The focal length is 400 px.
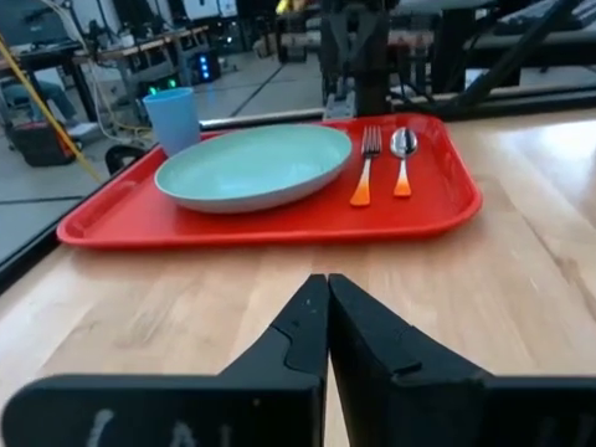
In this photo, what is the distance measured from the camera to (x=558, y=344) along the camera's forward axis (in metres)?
0.244

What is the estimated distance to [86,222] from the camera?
18.82 inches

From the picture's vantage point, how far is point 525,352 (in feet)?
0.797

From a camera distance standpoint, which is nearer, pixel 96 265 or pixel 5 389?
pixel 5 389

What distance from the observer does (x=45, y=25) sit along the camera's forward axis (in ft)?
12.217

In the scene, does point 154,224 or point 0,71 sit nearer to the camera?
point 154,224

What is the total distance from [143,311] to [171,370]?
0.080 metres

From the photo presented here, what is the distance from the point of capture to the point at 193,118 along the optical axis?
0.633m

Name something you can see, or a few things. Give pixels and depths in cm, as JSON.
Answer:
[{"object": "small orange-handled fork", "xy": [368, 154], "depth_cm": 54.1}, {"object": "orange-handled spoon", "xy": [401, 154], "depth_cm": 52.7}]

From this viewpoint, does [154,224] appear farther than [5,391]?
Yes

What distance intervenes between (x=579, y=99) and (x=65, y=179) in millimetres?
3739

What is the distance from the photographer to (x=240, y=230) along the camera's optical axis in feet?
1.378

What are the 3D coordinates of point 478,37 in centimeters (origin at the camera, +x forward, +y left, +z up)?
(86.2, -38.1, 39.3)

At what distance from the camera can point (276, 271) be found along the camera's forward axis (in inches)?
13.81

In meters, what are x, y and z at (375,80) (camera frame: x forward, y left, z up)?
(0.621, -0.118, 0.220)

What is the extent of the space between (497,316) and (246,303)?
0.180 m

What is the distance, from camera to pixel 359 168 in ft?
1.699

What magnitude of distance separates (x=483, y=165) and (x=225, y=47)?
5008 mm
